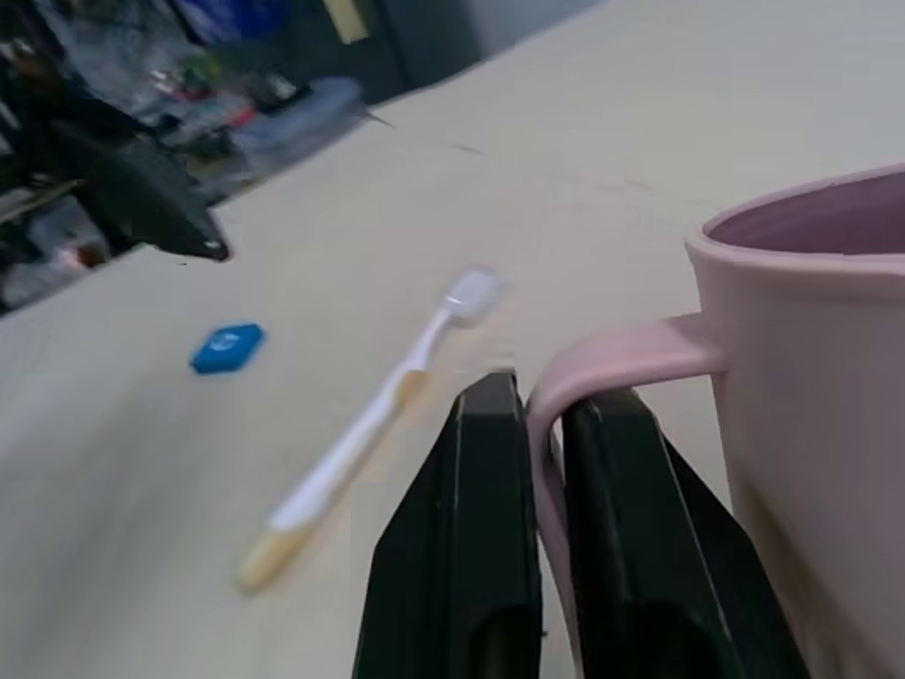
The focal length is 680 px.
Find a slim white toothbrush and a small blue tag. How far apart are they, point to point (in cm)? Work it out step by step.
Slim white toothbrush: at (365, 433), depth ≈ 28.1 cm
Small blue tag: at (226, 348), depth ≈ 36.9 cm
Difference across the image ≈ 10.1 cm
Depth difference = 36.9 − 28.1 = 8.8 cm
Total distance = √(difference across the image² + depth difference²) = √(10.1² + 8.8²) = 13.4 cm
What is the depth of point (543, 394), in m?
0.081
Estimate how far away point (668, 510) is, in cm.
6.6
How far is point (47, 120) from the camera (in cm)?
16.2
